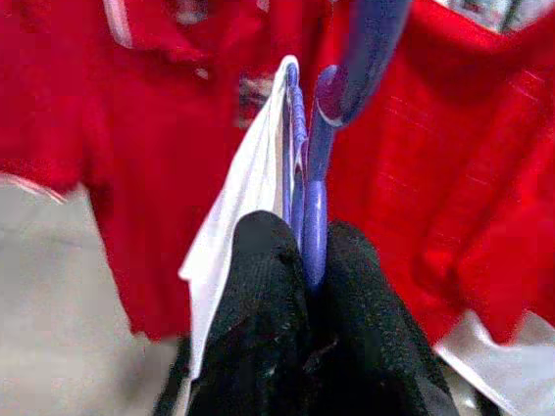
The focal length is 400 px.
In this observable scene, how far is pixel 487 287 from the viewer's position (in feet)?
1.363

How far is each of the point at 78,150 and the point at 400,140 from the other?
0.352m

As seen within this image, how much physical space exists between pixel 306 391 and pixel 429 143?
1.380 ft

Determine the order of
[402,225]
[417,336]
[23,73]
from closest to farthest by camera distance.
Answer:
1. [417,336]
2. [23,73]
3. [402,225]

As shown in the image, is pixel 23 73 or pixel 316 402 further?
pixel 23 73

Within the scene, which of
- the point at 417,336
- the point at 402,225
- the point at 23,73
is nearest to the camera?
the point at 417,336

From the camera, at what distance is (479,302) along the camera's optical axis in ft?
1.400

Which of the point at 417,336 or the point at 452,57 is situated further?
the point at 452,57

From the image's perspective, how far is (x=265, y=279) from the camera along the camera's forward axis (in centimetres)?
6.7

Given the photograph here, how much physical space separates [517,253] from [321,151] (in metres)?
0.393

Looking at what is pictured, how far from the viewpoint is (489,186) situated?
15.45 inches

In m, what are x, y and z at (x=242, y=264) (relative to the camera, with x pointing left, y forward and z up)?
(0.006, 0.073, -0.010)

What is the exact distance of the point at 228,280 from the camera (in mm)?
71

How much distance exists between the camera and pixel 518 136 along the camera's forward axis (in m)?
0.359

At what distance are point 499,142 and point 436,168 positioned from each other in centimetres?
7.9

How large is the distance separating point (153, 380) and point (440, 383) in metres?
0.929

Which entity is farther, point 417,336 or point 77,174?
point 77,174

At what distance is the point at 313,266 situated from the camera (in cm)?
7.7

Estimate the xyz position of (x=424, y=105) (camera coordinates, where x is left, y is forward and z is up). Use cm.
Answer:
(-15.5, 42.1, 10.9)

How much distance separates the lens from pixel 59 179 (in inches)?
15.19

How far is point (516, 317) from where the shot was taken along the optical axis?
419 mm

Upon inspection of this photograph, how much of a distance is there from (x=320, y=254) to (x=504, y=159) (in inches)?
14.33

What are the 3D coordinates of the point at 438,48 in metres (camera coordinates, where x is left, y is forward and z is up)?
(-0.152, 0.375, 0.151)
